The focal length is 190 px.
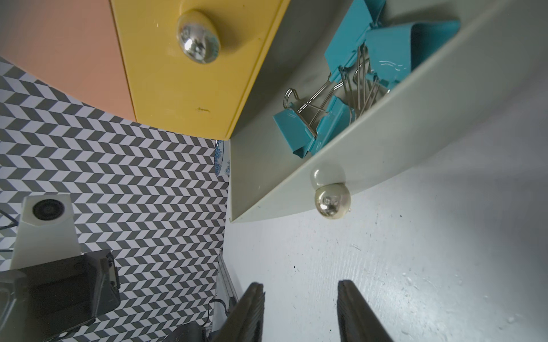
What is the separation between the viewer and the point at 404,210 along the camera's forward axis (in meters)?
0.13

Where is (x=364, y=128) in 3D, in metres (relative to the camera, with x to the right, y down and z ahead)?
(0.029, -0.016, 0.068)

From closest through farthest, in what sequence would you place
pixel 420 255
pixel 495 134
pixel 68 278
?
pixel 495 134 → pixel 420 255 → pixel 68 278

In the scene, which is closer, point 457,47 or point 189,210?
point 457,47

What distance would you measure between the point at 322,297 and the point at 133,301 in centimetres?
67.2

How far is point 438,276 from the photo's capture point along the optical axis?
111 millimetres

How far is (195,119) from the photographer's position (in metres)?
0.17

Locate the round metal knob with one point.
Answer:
[331, 204]

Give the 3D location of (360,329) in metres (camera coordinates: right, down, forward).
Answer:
(0.025, 0.046, 0.062)

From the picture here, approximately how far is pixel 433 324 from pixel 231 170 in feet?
0.59

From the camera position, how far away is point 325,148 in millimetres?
79

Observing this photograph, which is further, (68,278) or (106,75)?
(68,278)

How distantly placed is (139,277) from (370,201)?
0.71 m

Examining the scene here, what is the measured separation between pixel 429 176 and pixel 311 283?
0.507 feet

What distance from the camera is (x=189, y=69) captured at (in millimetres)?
127

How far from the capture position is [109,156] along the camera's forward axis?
49.9 cm

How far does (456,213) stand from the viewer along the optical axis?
10.6cm

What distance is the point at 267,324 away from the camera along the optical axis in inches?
11.29
